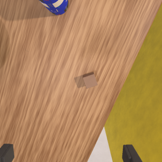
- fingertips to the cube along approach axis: 26 cm
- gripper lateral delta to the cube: 3 cm to the right
